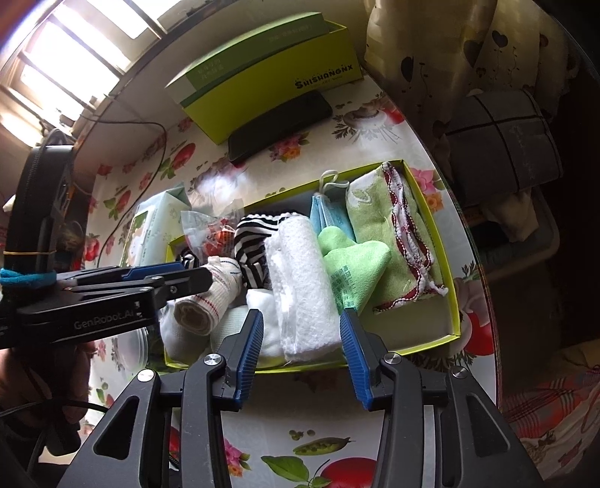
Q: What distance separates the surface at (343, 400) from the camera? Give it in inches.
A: 6.6
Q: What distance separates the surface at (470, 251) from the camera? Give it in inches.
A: 6.1
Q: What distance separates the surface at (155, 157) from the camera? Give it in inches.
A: 18.4
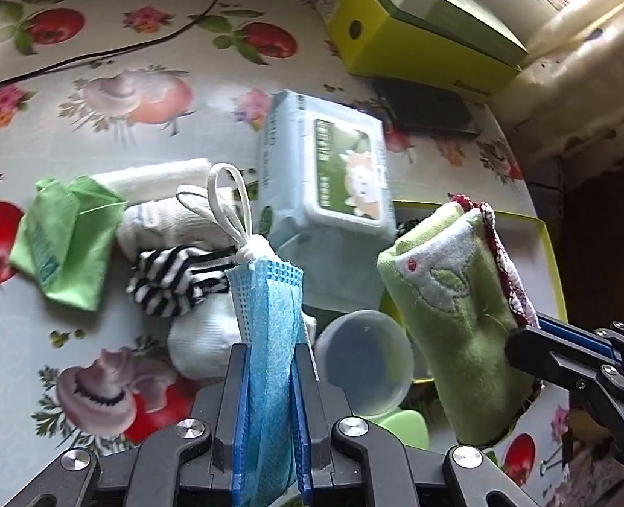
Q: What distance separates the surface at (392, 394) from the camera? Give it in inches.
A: 9.1
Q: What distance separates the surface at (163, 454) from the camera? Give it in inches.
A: 2.6
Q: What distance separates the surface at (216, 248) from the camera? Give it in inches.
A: 9.2
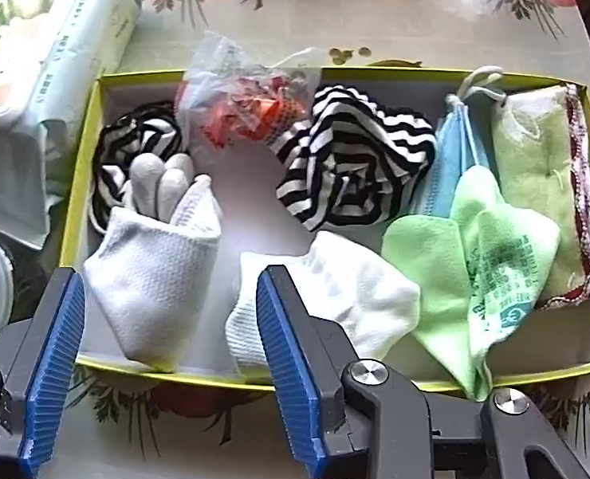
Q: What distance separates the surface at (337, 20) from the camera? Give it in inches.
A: 11.3
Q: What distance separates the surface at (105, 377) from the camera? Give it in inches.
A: 9.6
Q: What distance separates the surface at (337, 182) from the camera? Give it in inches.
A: 8.7
